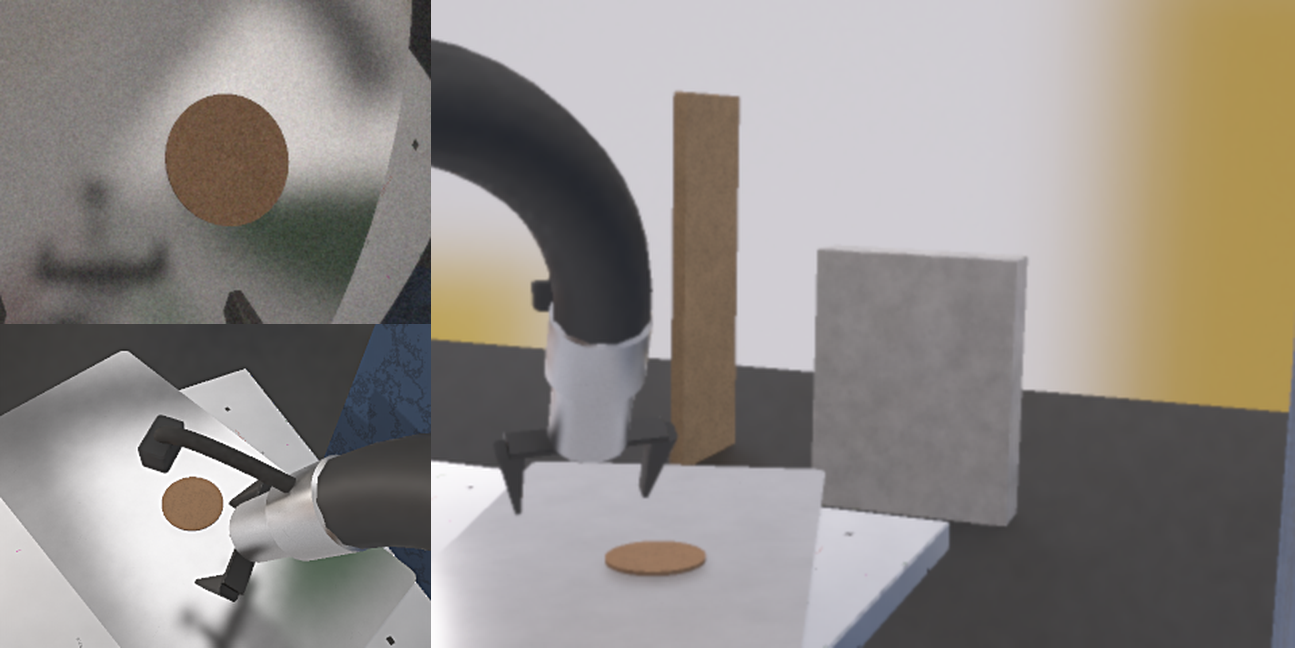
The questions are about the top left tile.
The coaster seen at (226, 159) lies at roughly 23.2 centimetres from the camera.
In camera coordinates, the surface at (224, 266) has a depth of 23.1 centimetres.
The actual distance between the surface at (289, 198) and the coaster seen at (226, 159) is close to 5.5 centimetres.
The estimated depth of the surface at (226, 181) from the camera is 23.1 centimetres.
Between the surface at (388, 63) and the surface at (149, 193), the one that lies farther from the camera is the surface at (388, 63).
